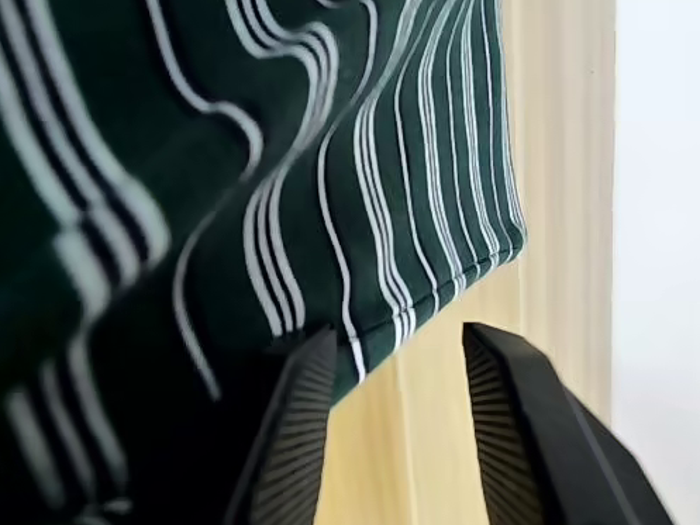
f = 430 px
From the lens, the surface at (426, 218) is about 6 inches away.
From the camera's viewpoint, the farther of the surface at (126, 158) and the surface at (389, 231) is the surface at (389, 231).
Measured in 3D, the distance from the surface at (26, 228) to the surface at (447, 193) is 5 inches.
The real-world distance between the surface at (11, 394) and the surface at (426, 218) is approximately 5 inches.
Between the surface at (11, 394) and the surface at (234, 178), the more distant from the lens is the surface at (234, 178).
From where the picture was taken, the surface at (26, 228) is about 3 inches away.
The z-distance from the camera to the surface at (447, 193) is 7 inches.
